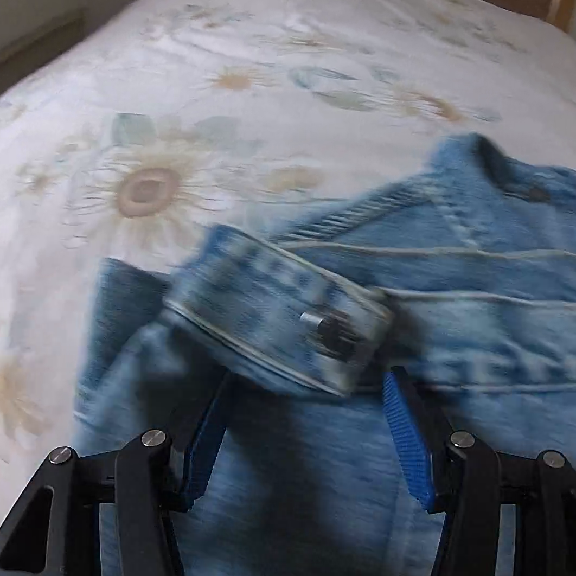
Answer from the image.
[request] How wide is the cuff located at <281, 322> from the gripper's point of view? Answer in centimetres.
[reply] 3.8 cm.
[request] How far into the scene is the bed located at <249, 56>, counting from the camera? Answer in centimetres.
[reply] 33.9 cm.
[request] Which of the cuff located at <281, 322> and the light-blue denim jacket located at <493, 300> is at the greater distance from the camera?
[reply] The light-blue denim jacket.
